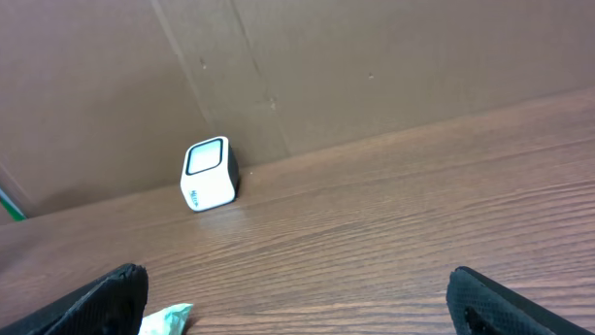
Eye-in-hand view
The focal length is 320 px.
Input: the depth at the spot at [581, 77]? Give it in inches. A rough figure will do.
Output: 20 in
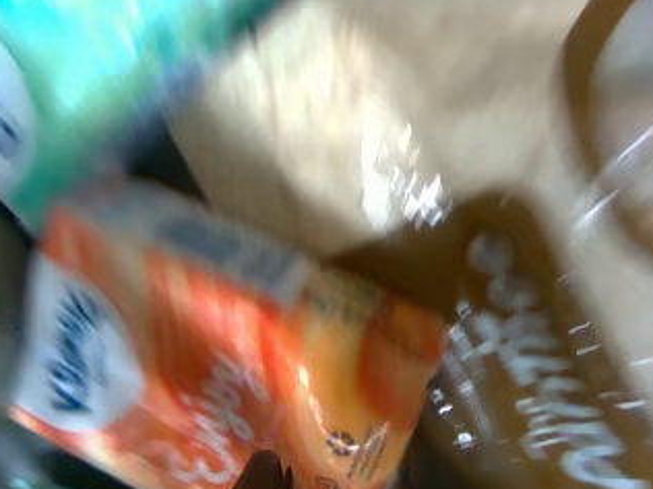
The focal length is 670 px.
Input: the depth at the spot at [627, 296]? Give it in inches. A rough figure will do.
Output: 4 in
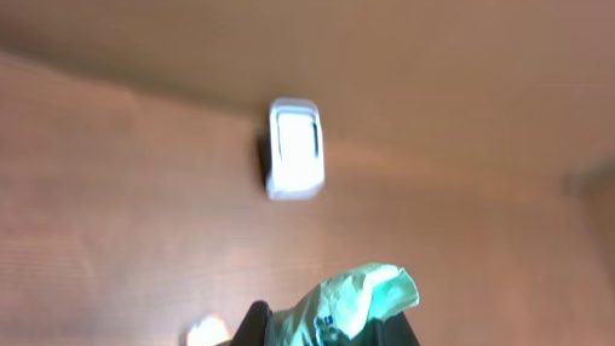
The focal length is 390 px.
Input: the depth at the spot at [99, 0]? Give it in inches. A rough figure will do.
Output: 20 in
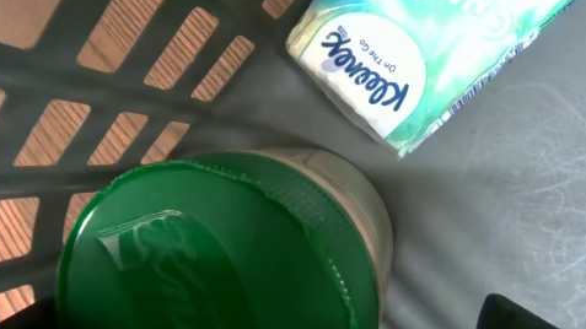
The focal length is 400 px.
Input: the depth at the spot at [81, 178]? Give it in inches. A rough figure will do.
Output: 5 in
